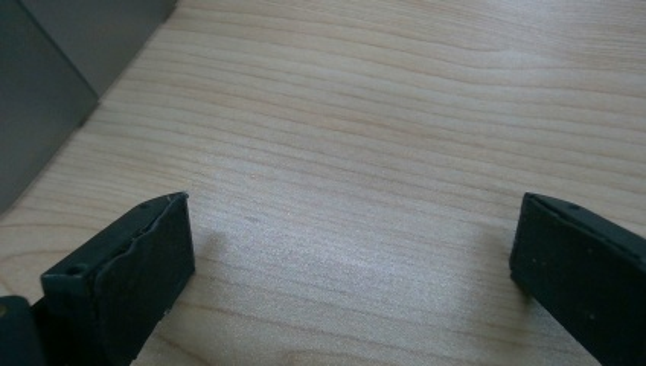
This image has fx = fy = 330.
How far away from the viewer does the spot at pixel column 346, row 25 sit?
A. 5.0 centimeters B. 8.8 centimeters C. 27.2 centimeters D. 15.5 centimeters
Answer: D
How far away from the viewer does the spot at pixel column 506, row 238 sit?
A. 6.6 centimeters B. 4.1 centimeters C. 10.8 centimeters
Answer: C
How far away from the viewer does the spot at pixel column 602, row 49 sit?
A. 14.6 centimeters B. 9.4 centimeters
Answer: A
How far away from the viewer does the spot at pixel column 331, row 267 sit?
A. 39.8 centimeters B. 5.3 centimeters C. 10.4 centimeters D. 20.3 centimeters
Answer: C
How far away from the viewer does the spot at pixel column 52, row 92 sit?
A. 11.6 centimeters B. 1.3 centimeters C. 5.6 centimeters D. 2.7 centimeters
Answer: A
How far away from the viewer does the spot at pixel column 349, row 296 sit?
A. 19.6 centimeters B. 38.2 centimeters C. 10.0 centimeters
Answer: C
